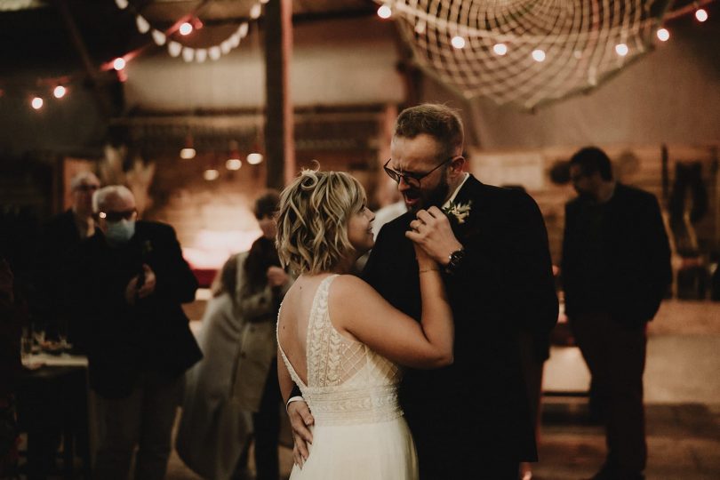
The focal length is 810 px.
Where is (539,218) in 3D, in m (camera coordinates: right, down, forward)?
(0.56, -0.07, 2.53)

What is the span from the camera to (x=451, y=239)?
7.48 ft

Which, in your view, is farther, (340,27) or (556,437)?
(340,27)

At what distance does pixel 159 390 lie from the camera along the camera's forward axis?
4371mm

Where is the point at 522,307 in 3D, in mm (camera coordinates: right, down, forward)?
(484, 200, 2430)

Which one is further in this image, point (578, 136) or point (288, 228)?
point (578, 136)

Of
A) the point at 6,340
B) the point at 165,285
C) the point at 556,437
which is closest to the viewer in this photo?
the point at 6,340

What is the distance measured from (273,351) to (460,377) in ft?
7.58

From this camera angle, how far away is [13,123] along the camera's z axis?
8.72 meters

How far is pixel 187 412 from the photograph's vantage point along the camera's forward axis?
5059 millimetres

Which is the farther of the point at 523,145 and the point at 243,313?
the point at 523,145

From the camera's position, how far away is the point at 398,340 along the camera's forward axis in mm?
2314

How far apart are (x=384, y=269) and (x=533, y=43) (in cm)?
347

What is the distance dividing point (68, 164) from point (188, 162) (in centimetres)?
138

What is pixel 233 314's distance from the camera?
4980mm

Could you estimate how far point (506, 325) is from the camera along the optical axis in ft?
8.13

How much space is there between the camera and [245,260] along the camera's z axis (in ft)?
15.6

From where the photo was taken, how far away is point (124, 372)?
13.8 ft

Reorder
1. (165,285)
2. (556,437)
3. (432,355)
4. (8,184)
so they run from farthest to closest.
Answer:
(8,184) → (556,437) → (165,285) → (432,355)

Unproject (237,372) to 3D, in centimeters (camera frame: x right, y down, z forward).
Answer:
(-70, 75, 464)

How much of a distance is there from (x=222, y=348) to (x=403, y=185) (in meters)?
2.81

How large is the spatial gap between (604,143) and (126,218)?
4.75 m

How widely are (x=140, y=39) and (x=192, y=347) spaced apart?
6106 millimetres
